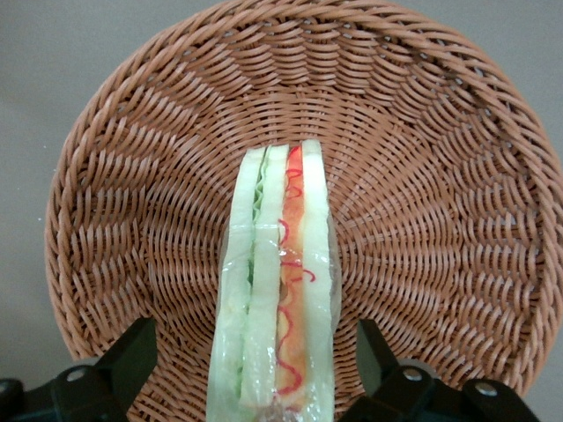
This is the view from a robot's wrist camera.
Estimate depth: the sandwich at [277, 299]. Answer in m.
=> 0.145 meters
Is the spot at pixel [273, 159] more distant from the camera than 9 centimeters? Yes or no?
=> yes
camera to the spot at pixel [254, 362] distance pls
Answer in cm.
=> 13.0 centimeters
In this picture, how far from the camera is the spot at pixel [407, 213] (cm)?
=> 22.1 centimeters
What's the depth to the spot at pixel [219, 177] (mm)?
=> 225 millimeters
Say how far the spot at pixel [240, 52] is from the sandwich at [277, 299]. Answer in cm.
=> 13.5 centimeters
